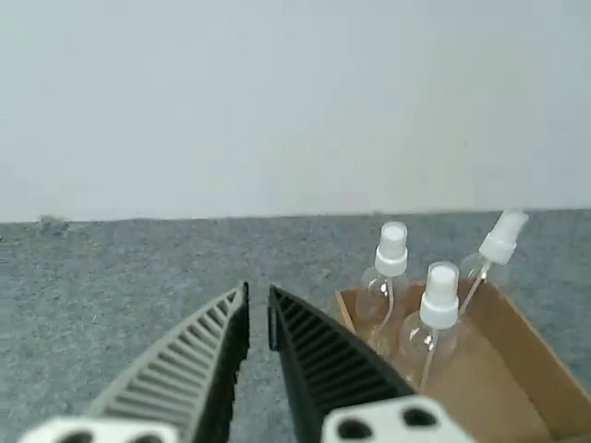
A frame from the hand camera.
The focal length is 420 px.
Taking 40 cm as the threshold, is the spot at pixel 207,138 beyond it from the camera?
yes
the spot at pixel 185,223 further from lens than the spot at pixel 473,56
yes
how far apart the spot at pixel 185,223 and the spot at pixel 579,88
approximately 51.7 cm
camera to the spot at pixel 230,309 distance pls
approximately 11.3 cm
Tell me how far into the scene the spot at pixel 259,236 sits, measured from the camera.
approximately 54.7 cm
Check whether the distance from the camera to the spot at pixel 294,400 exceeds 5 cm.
yes
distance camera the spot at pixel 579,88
approximately 49.8 cm
